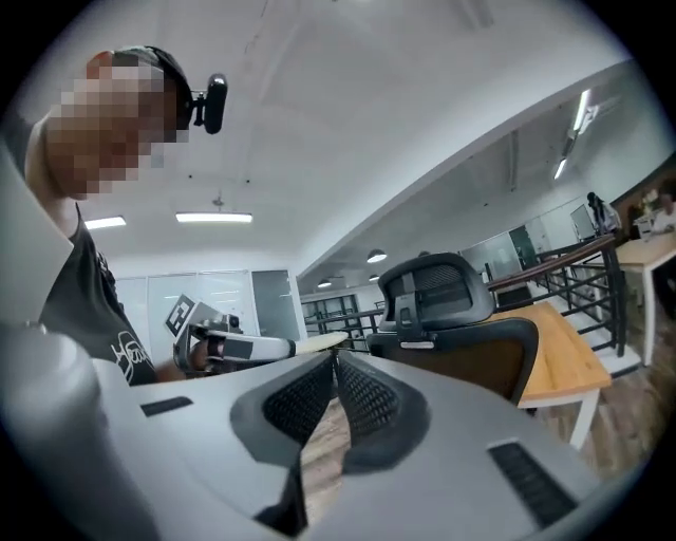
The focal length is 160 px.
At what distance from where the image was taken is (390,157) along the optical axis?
1684 mm

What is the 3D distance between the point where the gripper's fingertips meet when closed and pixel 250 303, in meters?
3.605

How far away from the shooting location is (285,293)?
3.651 metres

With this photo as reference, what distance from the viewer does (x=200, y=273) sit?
2.670 m

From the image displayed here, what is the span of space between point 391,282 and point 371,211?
1637mm

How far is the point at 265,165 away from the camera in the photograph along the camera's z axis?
234.4cm

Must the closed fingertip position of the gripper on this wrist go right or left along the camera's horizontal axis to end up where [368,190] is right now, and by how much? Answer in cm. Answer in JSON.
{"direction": "right", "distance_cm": 40.2}

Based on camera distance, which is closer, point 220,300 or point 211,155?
point 211,155

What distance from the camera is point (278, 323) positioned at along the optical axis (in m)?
3.324

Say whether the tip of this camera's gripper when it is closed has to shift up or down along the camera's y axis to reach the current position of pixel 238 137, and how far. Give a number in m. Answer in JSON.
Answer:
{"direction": "up", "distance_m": 2.033}

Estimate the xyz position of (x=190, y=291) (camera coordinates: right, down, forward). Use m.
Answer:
(-2.916, 0.422, 2.471)

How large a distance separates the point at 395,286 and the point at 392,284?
1.3cm

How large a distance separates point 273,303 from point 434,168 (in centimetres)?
366.8

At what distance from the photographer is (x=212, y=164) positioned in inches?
77.71

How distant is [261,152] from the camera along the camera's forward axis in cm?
210.3

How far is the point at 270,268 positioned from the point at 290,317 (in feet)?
4.059

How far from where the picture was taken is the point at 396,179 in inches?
63.98

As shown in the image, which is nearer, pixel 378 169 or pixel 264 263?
pixel 378 169

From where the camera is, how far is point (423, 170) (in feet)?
4.445

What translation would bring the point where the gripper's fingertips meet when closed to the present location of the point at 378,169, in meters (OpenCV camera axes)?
(0.524, -1.348, 1.728)

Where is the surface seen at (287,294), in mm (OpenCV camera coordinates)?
(-1205, 584, 3668)

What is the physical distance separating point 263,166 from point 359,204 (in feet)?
6.041

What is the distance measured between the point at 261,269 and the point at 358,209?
2.596 m

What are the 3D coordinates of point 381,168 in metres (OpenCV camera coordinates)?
(0.550, -1.288, 1.797)
